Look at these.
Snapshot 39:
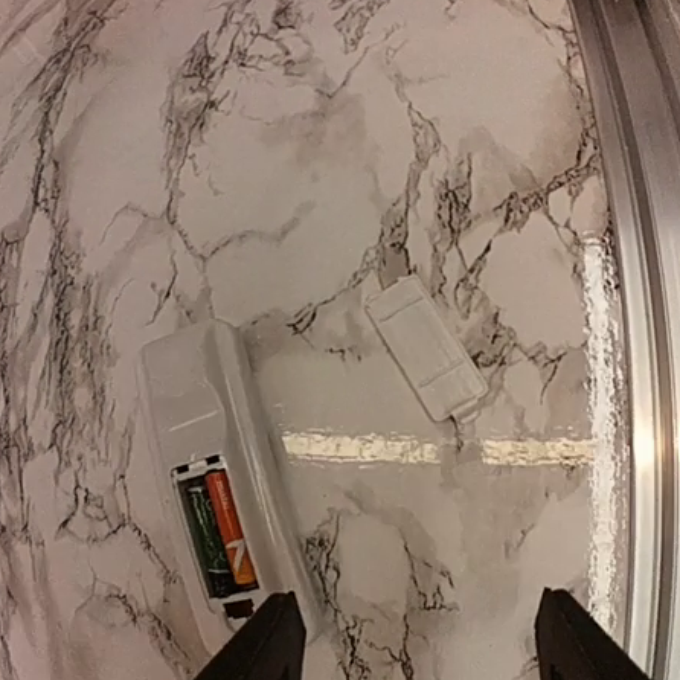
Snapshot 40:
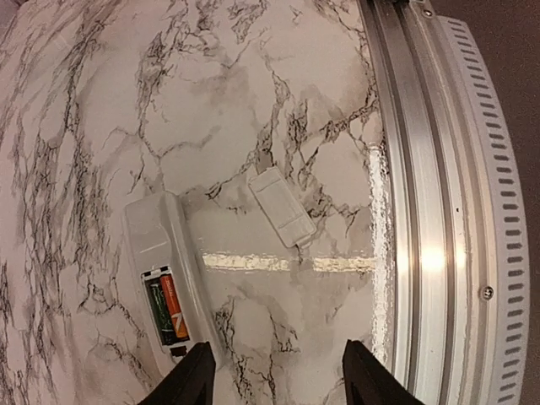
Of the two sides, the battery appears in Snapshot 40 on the left.
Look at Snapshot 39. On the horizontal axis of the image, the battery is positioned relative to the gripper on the left.
